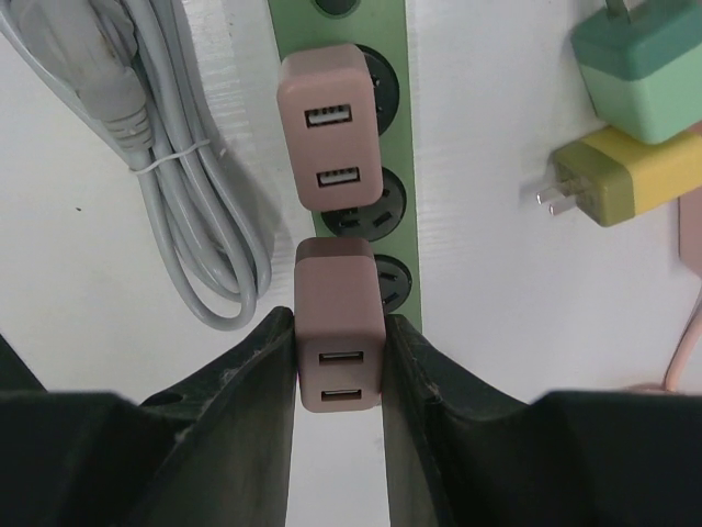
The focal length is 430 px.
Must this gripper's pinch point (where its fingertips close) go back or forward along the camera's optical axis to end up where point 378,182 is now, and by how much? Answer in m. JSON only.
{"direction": "back", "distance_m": 0.022}

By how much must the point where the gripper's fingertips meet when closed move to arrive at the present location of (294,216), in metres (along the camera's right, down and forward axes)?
(-0.024, -0.040, 0.068)

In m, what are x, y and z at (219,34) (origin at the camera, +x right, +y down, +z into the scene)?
(-0.050, -0.089, 0.168)

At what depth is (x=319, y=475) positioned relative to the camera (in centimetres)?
35.8

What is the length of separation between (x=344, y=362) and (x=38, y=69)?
150 mm

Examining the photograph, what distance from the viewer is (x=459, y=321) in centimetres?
26.8

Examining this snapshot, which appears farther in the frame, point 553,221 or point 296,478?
point 296,478

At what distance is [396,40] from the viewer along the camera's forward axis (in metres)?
0.148

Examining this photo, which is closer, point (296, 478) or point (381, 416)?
point (381, 416)

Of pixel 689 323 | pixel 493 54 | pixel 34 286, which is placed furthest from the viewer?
pixel 689 323

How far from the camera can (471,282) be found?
251 millimetres

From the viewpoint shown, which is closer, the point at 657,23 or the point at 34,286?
the point at 657,23

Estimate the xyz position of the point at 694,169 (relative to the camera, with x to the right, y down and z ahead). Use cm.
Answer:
(14.2, -3.7, 17.5)

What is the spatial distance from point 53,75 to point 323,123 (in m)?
0.105

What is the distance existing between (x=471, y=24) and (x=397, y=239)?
0.307ft

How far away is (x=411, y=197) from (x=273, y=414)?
0.119 meters

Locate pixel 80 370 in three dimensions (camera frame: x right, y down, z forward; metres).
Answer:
(-0.167, 0.069, 0.267)

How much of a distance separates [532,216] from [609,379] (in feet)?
0.557

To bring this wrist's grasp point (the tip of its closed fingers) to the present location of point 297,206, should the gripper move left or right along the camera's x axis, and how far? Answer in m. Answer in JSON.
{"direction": "left", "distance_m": 0.022}

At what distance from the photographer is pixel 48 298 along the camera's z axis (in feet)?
0.766

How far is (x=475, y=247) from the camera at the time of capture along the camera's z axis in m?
0.237

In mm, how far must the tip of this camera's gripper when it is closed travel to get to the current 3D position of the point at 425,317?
126

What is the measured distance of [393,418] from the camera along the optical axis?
0.104m

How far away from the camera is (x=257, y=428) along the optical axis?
0.247 feet

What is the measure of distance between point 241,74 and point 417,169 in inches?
3.53

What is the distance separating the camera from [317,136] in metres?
0.117

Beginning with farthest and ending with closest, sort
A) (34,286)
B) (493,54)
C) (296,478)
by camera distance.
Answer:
(296,478) > (34,286) > (493,54)
